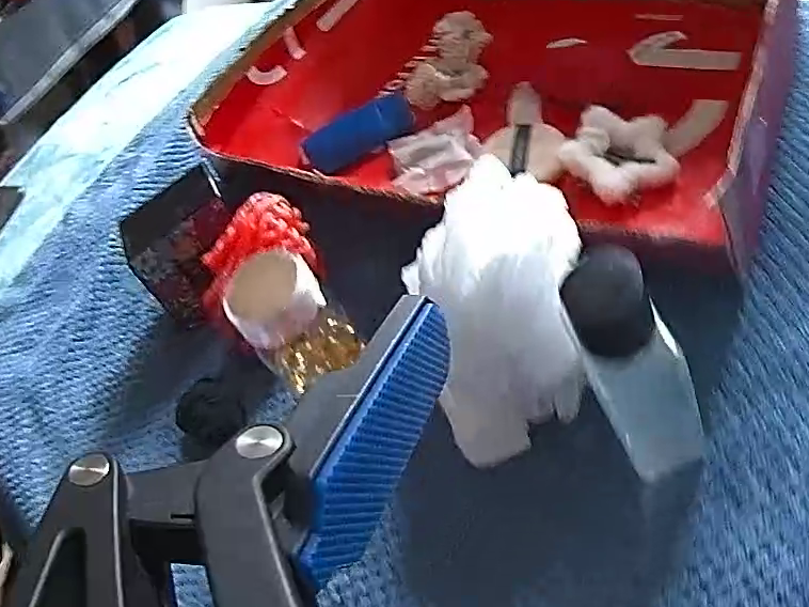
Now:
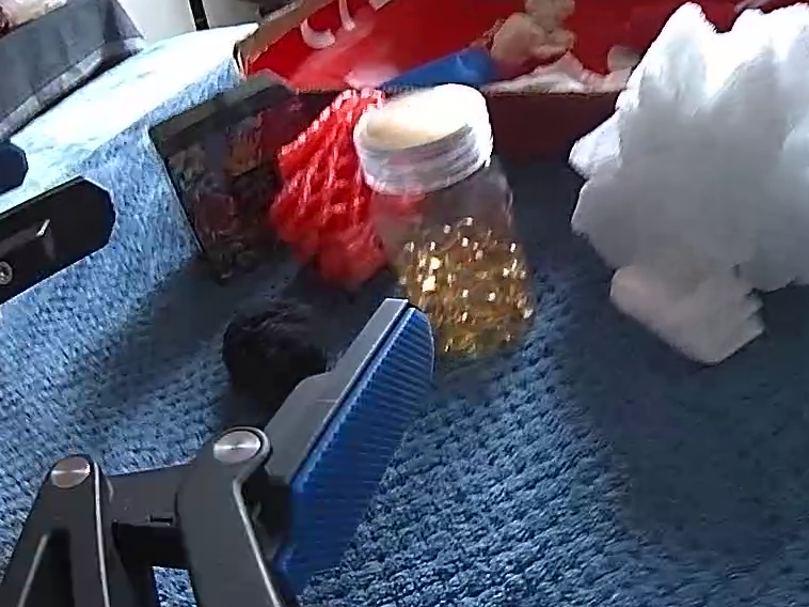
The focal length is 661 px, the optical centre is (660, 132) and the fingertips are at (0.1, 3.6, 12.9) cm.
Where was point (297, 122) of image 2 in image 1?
[219, 223]
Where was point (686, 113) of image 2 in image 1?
[457, 291]
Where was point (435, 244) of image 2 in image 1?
[310, 343]
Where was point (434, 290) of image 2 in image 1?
[305, 388]
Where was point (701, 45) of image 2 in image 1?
[463, 239]
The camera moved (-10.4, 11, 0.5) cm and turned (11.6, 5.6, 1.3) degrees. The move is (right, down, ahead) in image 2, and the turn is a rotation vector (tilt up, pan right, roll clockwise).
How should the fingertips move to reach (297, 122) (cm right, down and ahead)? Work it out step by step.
Same point in image 1: (219, 223)
Lens distortion: too large to triangulate
Depth by eye ≈ 25.0 cm
Right of the camera ≈ -15.4 cm
Down from the camera ≈ -0.4 cm
Offset = (right, down, depth) - fingertips = (-15.4, -0.4, 25.0) - (0.1, 3.6, 12.9) = (-15.5, -4.0, 12.1) cm
Between the fingers? no
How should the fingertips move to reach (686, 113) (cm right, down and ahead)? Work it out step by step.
Same point in image 1: (457, 291)
Lens distortion: small
Without the rotation = (457, 291) rotated by (-11.6, -5.6, -1.3) degrees = (371, 457)
Parallax in y = 457 - 113 = 344 px
Pixels from centre = 457 - 132 = 325 px
Depth = (focal length · move down - pixels from centre · move ahead) / parallax = (661 · 11 - 325 · 0.5) / 344 = (7271 - 162.5) / 344 = 7108.5 / 344 = 20.7 cm
Right of the camera = (x - centre x) · depth / focal length = (686 - 660) · 20.7 / 661 = 0.8 cm
Down from the camera = (y - centre y) · depth / focal length = (113 - 132) · 20.7 / 661 = -0.6 cm
Offset = (right, down, depth) - fingertips = (0.8, -0.6, 20.7) - (0.1, 3.6, 12.9) = (0.7, -4.2, 7.8) cm
Between the fingers? no
